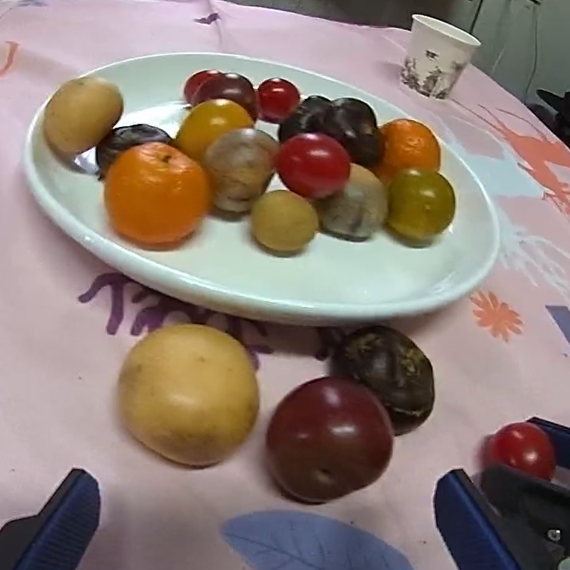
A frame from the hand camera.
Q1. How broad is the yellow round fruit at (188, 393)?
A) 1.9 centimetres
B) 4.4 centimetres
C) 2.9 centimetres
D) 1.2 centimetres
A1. B)

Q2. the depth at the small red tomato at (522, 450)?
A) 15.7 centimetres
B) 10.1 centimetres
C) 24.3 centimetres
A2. A)

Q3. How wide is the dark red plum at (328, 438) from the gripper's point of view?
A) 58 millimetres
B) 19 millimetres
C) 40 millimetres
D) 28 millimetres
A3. C)

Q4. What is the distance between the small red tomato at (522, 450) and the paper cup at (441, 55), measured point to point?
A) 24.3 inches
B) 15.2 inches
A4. B)

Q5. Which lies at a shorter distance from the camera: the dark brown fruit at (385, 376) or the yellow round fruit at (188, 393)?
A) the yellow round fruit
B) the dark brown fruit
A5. A)

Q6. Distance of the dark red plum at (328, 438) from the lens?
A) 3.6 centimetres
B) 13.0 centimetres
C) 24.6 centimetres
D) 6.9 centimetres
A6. B)

